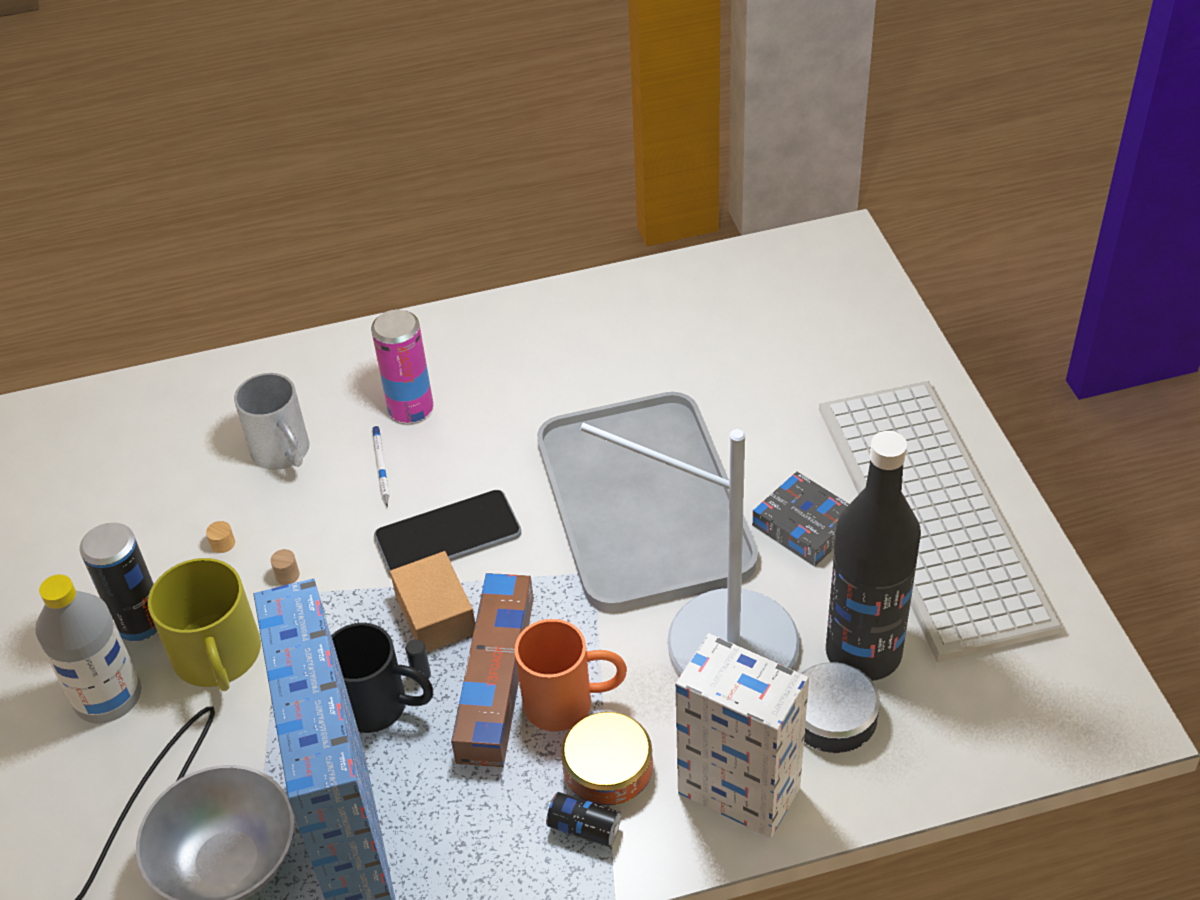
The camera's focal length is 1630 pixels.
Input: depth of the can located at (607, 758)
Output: 4.9 feet.
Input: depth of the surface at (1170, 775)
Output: 5.0 feet.
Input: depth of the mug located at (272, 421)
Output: 5.8 feet.
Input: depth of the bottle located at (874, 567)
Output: 4.8 feet.
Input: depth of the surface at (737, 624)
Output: 5.2 feet.
